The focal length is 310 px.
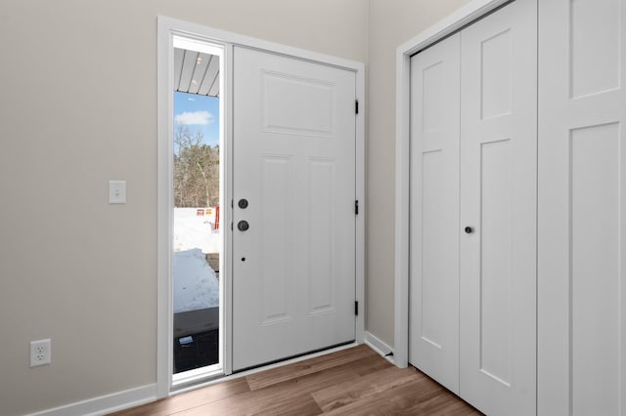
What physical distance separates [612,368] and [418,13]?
2.02 meters

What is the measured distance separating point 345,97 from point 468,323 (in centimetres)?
170

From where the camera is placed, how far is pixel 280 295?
83.4 inches

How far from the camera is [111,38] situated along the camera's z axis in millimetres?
1639

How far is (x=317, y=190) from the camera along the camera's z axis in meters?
2.23

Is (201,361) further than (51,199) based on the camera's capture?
Yes

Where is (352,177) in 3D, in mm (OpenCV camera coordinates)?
(301, -234, 2367)

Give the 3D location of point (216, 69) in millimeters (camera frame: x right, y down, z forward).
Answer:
(-971, -1395, 3139)

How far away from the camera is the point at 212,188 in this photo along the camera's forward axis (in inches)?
130

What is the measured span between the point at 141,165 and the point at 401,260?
66.2 inches

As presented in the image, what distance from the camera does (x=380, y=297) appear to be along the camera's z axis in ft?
7.54

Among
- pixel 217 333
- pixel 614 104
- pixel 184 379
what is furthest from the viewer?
pixel 217 333

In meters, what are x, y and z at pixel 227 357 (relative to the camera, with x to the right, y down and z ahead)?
(-0.54, 0.94, 1.95)

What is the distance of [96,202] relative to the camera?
1632mm

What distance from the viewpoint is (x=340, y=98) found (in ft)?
7.55

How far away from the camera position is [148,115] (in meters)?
1.73

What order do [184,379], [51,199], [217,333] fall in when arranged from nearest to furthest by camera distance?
[51,199] → [184,379] → [217,333]

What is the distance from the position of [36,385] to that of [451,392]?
2.18 meters

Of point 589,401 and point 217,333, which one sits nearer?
point 589,401

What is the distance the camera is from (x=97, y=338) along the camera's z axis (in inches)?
64.5

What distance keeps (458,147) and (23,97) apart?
2216 millimetres

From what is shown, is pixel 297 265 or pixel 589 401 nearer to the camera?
pixel 589 401

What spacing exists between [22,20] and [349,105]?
1.87m
